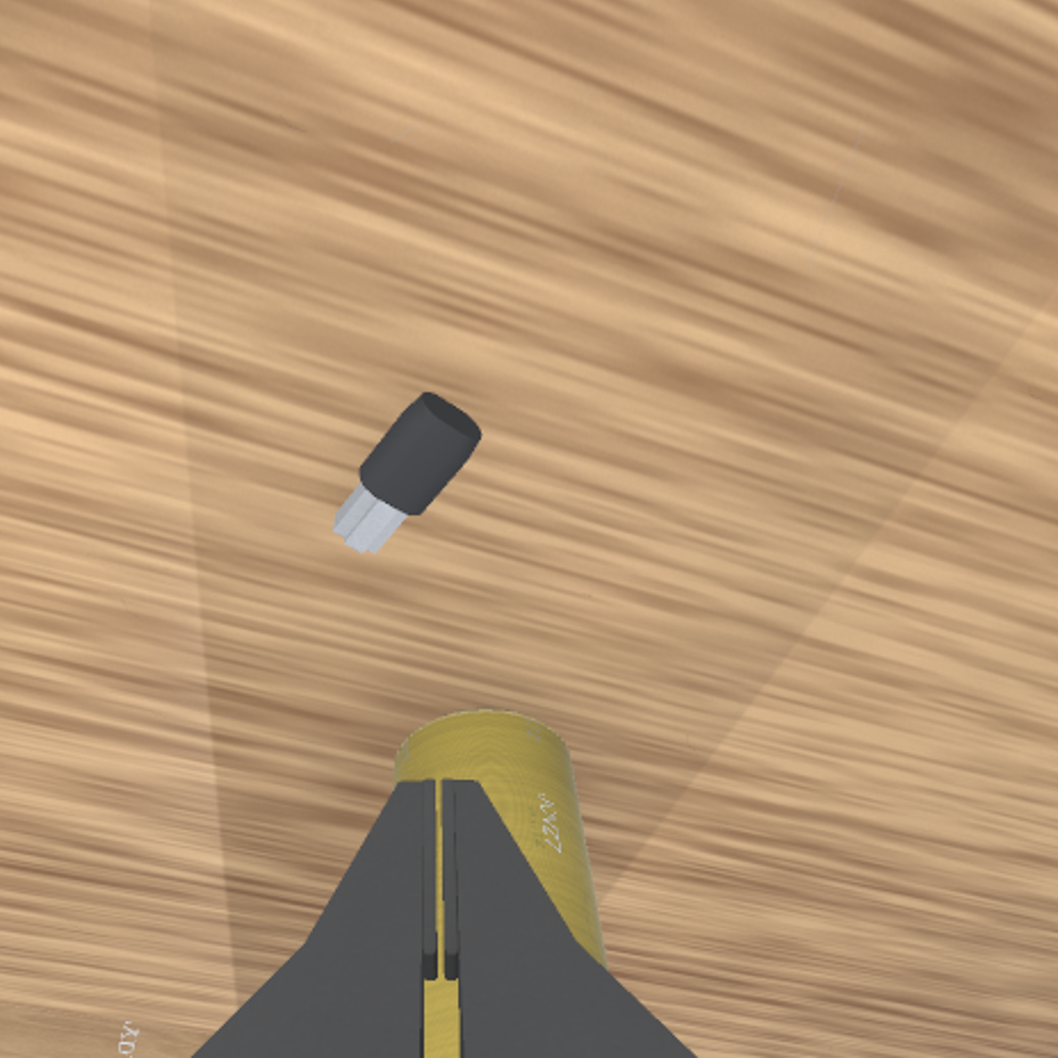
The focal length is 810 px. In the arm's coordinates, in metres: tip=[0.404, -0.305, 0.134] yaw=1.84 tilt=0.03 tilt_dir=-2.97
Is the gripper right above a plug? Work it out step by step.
Plug: at (407, 470)
Spot straight below the gripper: (433, 491)
Error right in the image: about -0.005 m
Error up in the image: about 0.007 m
Image right, in the arm's axes = (cos(yaw), sin(yaw)) = (cos(1.84), sin(1.84)) = (-0.266, 0.964)
Image up, in the arm's axes = (-sin(yaw), cos(yaw)) = (-0.964, -0.266)
Move = error right * image right + error up * image up = -0.005 * (-0.266, 0.964) + 0.007 * (-0.964, -0.266) = (-0.005, -0.007) m
New position = tip + move = (0.404, -0.305) + (-0.005, -0.007) = (0.399, -0.312) m
Length of the move = sqrt((-0.005)^2 + (-0.007)^2) = 0.009 m
Lined up (within 0.02 m)? 0.009 < 0.02, so yes
